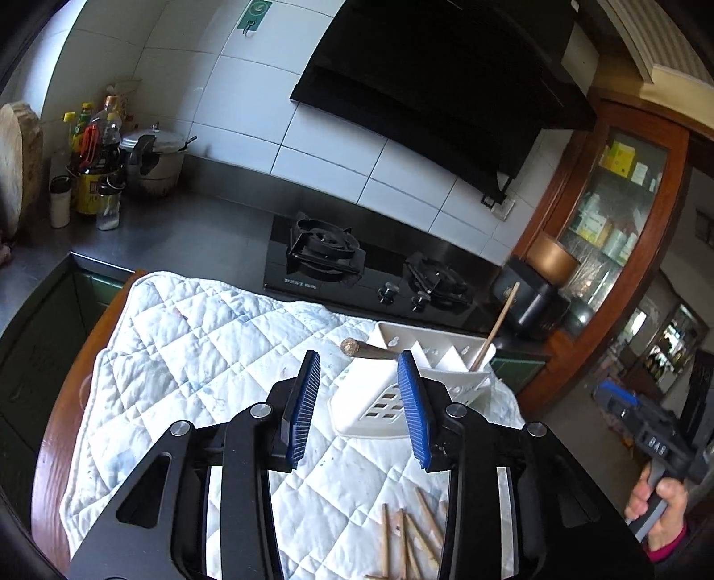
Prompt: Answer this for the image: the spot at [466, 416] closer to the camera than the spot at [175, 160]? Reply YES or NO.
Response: YES

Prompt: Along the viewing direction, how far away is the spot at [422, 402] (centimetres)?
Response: 8.3 cm

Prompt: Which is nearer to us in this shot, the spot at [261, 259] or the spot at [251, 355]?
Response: the spot at [251, 355]

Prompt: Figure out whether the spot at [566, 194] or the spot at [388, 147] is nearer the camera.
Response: the spot at [388, 147]

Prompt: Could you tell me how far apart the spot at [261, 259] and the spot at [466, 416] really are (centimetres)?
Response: 60.4 cm

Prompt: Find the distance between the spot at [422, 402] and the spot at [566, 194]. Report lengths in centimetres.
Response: 144.1 cm

